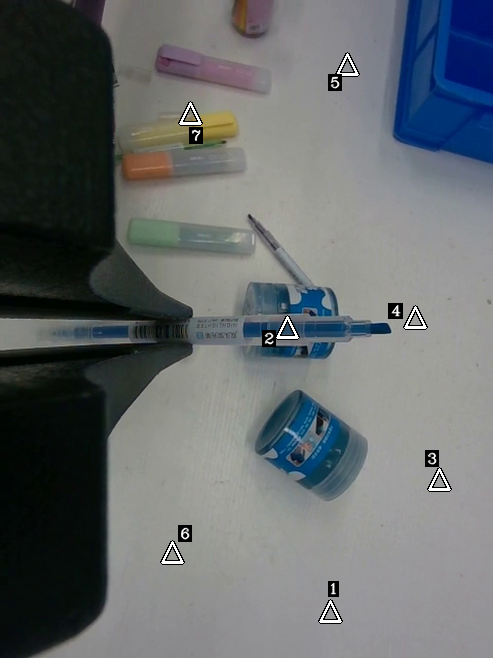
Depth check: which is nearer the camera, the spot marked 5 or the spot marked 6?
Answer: Pretty sure it's the spot marked 6.
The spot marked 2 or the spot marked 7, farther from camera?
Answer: The spot marked 7 is deeper.
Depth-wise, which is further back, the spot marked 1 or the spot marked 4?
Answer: That would be the spot marked 4.
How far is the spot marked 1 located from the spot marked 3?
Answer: Roughly 157 mm in a straight line.
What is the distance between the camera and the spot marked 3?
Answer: Roughly 386 mm.
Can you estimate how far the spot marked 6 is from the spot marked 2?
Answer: 293 mm
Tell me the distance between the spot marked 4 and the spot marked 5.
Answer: Roughly 294 mm in a straight line.
